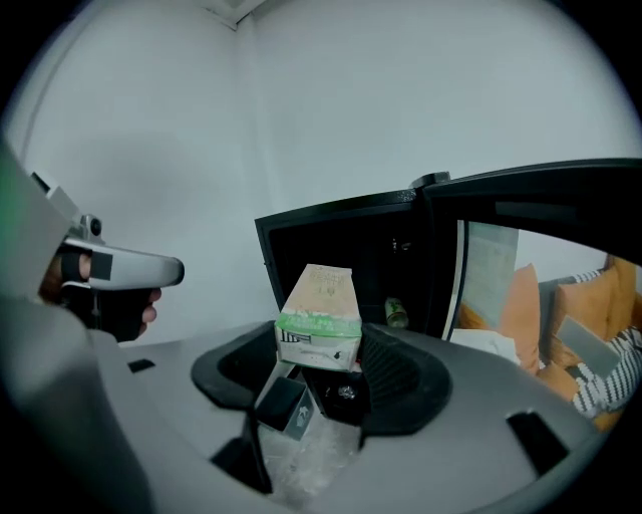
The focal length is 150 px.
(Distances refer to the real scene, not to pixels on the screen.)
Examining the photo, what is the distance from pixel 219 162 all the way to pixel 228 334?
30.69 inches

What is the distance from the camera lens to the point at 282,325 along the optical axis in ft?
0.279

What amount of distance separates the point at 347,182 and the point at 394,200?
39.1cm

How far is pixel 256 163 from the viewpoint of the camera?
2.105 ft

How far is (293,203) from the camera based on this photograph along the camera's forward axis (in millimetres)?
679

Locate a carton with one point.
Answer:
[319, 302]

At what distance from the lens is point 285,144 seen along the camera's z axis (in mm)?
601

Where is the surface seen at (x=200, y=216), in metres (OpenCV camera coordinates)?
(-0.480, -0.141, 0.499)

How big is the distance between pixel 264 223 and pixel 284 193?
0.410 metres

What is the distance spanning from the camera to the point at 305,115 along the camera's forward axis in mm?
527

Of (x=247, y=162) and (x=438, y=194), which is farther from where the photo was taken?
(x=247, y=162)

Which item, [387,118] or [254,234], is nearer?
[387,118]

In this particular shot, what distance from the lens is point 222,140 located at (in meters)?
0.556

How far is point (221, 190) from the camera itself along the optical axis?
580 mm

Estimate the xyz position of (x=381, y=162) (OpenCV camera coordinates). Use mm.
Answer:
(219, -327, 484)

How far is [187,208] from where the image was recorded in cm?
45.1

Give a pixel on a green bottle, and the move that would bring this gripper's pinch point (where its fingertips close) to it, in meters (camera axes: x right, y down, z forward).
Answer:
[393, 314], offset (0.214, 0.128, 0.288)

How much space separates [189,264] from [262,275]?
0.371m
